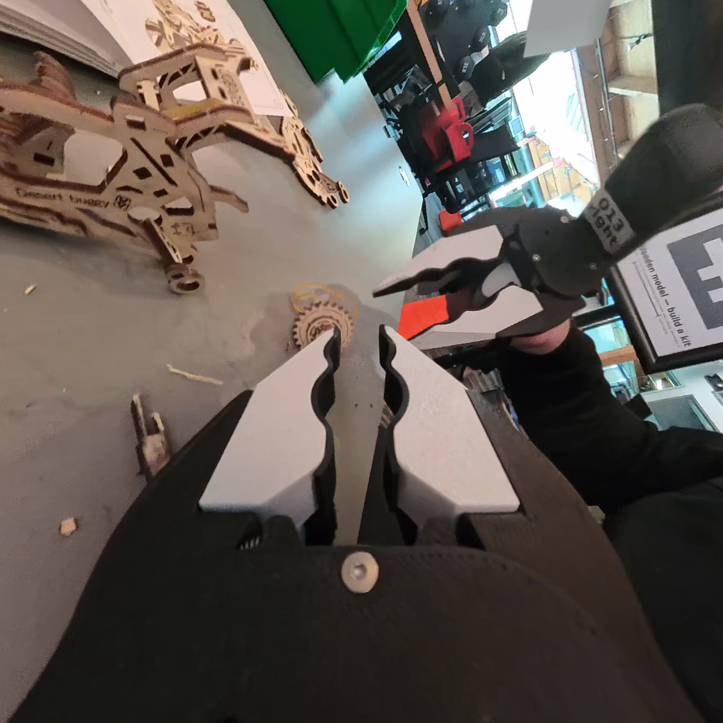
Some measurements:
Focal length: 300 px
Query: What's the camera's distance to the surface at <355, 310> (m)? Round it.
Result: About 0.25 m from the camera.
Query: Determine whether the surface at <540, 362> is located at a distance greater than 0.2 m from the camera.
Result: yes
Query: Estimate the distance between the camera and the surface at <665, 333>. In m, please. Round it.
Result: Around 0.50 m.
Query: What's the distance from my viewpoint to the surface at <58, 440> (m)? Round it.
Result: The depth is 0.09 m.
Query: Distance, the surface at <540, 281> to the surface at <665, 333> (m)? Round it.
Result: Approximately 0.47 m.
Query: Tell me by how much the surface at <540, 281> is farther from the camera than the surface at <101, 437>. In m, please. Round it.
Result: Estimated 0.12 m.
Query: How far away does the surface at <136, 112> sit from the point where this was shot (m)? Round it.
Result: Close to 0.08 m.
